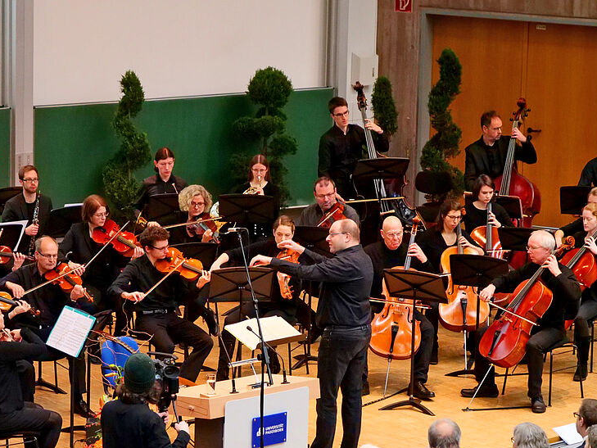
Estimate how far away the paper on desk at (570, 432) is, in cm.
1214.1
